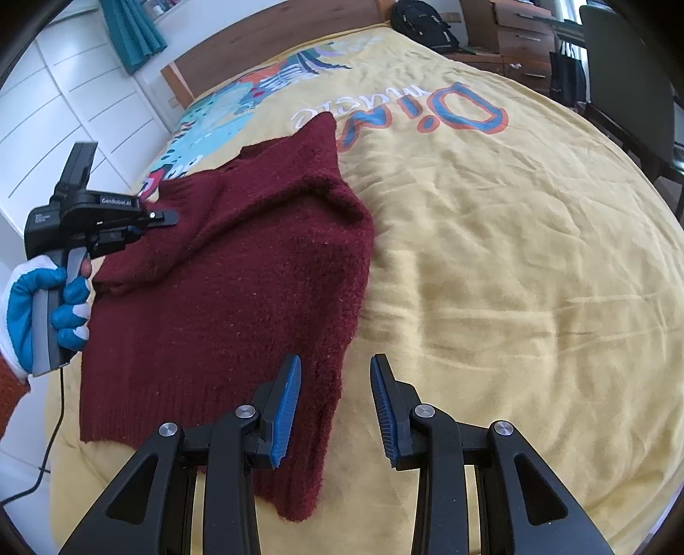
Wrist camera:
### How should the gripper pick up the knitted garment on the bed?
Pinch a raised fold of the fabric gently and lift it slowly so the knit doesn't snag or stretch.

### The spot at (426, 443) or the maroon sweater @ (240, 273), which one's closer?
The spot at (426, 443)

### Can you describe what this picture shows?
A garment lies on a yellow printed bedsheet in a bedroom, with black and blue gripper jaws in front and a gloved hand holding a handheld gripper device at the left.

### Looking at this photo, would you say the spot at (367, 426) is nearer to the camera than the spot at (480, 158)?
Yes

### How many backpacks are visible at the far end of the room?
One backpack.

